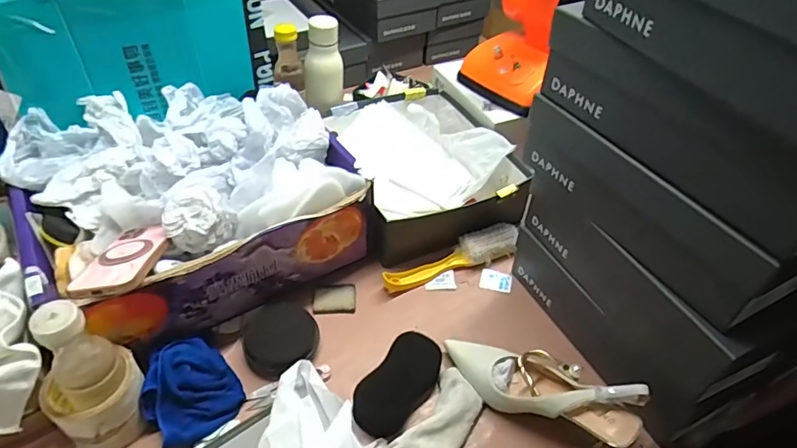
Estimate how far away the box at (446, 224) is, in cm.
85.3
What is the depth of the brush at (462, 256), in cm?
75.8
